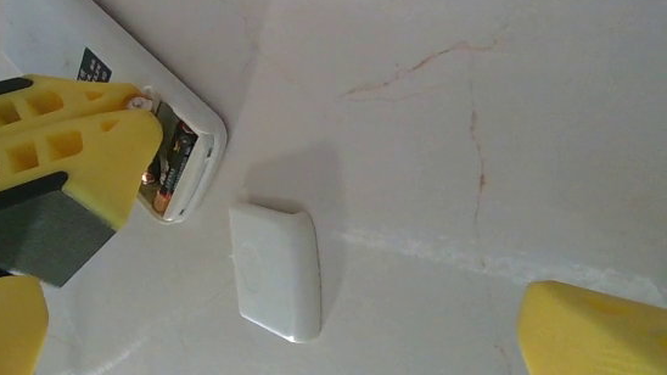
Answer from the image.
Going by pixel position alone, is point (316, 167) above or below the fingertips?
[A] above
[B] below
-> A
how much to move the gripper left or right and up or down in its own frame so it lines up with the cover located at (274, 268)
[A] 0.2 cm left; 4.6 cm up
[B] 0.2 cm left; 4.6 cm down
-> B
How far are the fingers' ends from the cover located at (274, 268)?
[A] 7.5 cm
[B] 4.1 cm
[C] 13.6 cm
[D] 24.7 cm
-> A
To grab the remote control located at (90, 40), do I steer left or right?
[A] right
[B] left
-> B
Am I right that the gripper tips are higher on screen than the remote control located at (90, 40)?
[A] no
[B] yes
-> A
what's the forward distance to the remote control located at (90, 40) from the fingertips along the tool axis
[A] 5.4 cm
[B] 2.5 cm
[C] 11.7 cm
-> C
